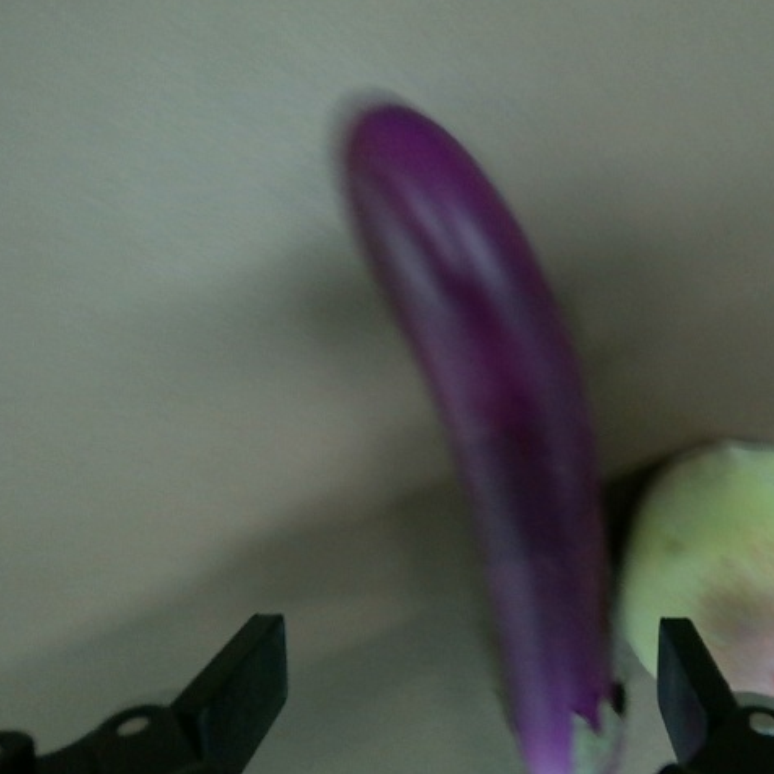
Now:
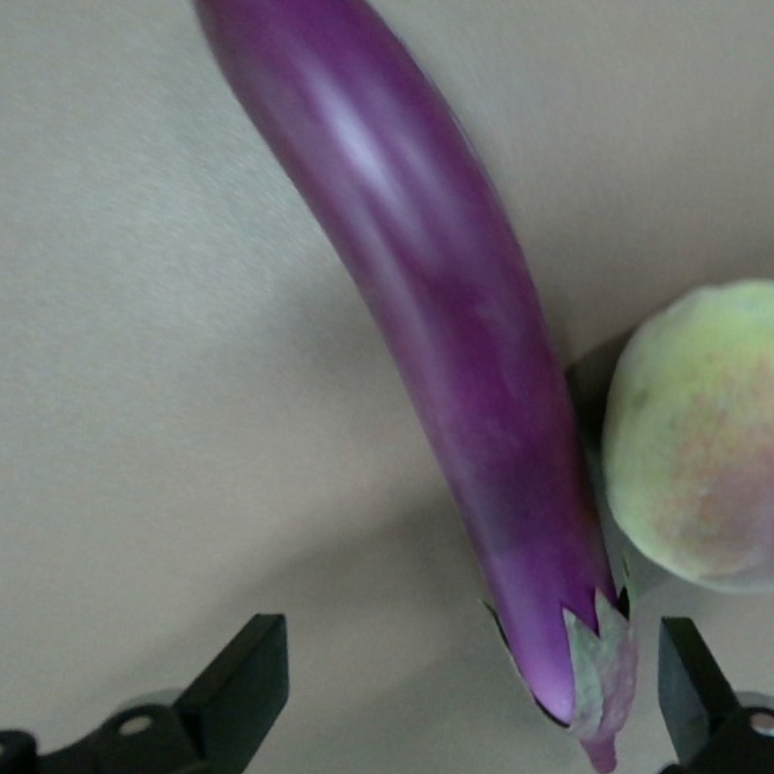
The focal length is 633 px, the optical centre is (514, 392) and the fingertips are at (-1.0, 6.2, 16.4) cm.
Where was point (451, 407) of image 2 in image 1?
[508, 540]
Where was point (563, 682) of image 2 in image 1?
[560, 771]
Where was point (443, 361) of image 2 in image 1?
[508, 501]
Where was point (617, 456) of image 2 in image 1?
[638, 584]
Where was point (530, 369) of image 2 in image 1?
[584, 516]
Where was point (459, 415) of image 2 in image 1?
[515, 548]
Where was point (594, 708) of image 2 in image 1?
out of view
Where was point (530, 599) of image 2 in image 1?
[544, 698]
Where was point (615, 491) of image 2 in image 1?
[631, 613]
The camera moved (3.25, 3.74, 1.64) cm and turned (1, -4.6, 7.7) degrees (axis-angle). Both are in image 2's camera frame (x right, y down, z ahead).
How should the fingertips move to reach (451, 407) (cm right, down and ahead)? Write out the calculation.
Match in image 1: (508, 540)
Lens distortion: small
Corrected for the turn = (508, 540) rotated by (-1, 4.6, -7.7) degrees = (580, 548)
Disparity in y = 548 - 407 = 141 px
Pixels from centre = 548 - 392 = 156 px
Depth = (focal length * move down - pixels from centre * move ahead) / disparity = (633 * 3.74 - 156 * 1.64) / 141 = (2367.42 - 255.84) / 141 = 2111.58 / 141 = 15.0 cm
Right of the camera = (x - centre x) * depth / focal length = (451 - 514) * 15.0 / 633 = -1.5 cm
Down from the camera = (y - centre y) * depth / focal length = (407 - 392) * 15.0 / 633 = 0.4 cm
Offset = (right, down, depth) - fingertips = (-1.5, 0.4, 15.0) - (-1.0, 6.2, 16.4) = (-0.5, -5.8, -1.4) cm
Between the fingers? no
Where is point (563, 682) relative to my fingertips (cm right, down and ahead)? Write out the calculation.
Match in image 1: (560, 771)
Lens distortion: small
Corrected for the turn = (560, 771) rotated by (-1, 4.6, -7.7) degrees = (665, 778)
Disparity in x = 665 - 563 = 102 px
Pixels from centre = 665 - 514 = 151 px
Depth = (focal length * move right - pixels from centre * move ahead) / disparity = (633 * 3.25 - 151 * 1.64) / 102 = (2057.25 - 247.64) / 102 = 1809.61 / 102 = 17.7 cm
Right of the camera = (x - centre x) * depth / focal length = (563 - 514) * 17.7 / 633 = 1.4 cm
Down from the camera = (y - centre y) * depth / focal length = (682 - 392) * 17.7 / 633 = 8.1 cm
Offset = (right, down, depth) - fingertips = (1.4, 8.1, 17.7) - (-1.0, 6.2, 16.4) = (2.4, 1.9, 1.3) cm
Between the fingers? no
